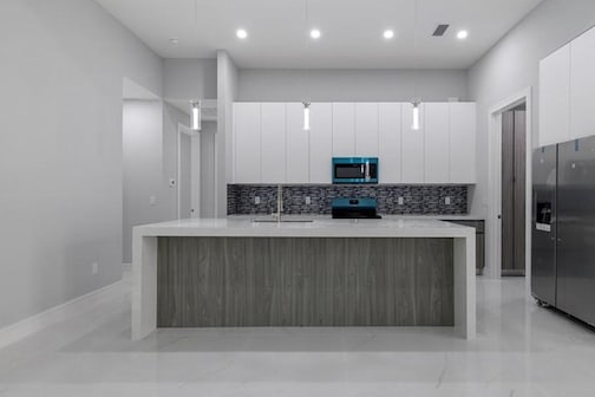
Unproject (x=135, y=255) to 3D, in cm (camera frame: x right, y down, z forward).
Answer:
(-118, 42, 330)

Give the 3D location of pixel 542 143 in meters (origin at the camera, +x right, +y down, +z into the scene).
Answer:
(2.38, -0.53, 4.09)

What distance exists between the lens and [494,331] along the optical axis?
337 cm

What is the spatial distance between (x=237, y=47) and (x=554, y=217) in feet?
13.6

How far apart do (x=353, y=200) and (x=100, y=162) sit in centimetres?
313

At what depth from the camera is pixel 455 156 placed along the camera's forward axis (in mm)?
6031

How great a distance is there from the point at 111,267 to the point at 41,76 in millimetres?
2062

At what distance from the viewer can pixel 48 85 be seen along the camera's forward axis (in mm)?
3793

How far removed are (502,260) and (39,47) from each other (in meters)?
5.59

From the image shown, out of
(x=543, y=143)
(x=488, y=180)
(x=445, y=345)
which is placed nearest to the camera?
(x=445, y=345)

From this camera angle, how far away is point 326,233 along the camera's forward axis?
3.15 meters

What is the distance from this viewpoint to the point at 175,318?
366 cm

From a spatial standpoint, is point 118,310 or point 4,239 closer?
point 4,239

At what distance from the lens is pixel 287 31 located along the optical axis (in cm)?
508

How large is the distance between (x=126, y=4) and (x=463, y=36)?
12.1ft

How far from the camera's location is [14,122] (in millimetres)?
3391

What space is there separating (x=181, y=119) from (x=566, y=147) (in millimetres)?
5377

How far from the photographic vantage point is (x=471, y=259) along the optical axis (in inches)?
123

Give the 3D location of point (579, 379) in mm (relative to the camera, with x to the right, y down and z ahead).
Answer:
(1645, 1059, 2421)

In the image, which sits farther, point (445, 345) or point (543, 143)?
point (543, 143)

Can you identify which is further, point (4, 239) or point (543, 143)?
point (543, 143)

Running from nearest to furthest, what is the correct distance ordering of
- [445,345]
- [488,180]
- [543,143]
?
1. [445,345]
2. [543,143]
3. [488,180]

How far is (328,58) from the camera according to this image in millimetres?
5980
